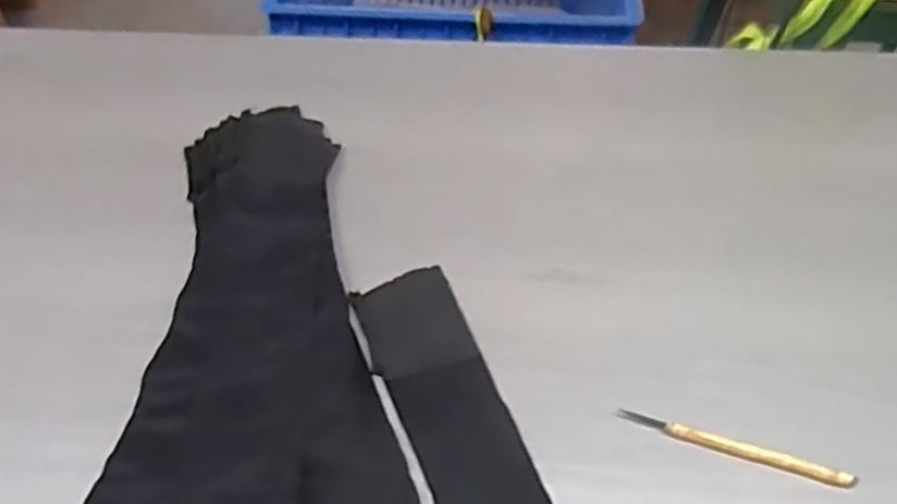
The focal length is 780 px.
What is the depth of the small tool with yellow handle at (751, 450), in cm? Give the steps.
Endpoints: (617, 413), (856, 485)
True size: about 16.3 cm
Size in the image = sqrt((856 - 617)^2 + (485 - 413)^2) = 250 px
Distance from the camera = focal length * true size / size in the image = 780 * 16.3 / 250 = 50.9 cm
